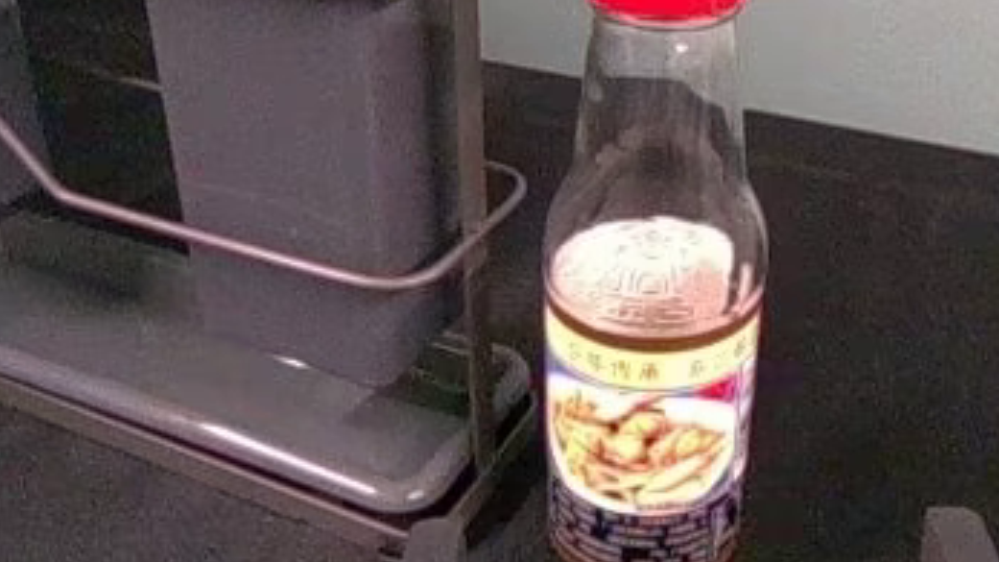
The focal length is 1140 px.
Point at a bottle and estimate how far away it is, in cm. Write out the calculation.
Position in the image: (660, 278)
Edges: (545, 236), (767, 236)
Apparent span = 767 - 545 = 222 px
Actual span ≈ 4.6 cm
Distance from the camera = focal length × actual span / apparent span = 1140 × 4.6 / 222 = 23.6 cm
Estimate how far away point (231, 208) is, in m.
0.271
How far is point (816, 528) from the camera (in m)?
0.308
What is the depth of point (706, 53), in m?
0.213
